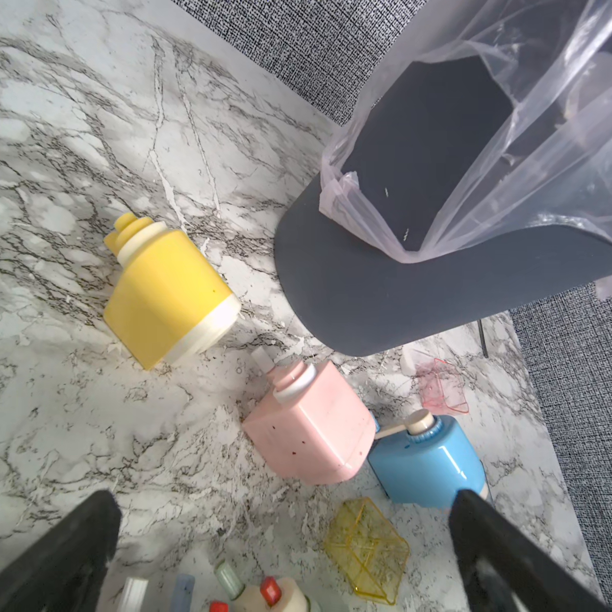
[request] fingertips to the yellow sharpener at (x=172, y=309) under 5 cm? Answer in JSON.
[reply] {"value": false}
[request] L/R offset to the red knob at (x=271, y=591) from the tips, in centimetres? Answer in JSON. Use signs: + is right.
[reply] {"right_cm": -0.3}
[request] How far is the red knob at (x=271, y=591) in front of your fingers, counting only the gripper's forward direction, in centimetres? Answer in JSON.
[reply] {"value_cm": 4.3}
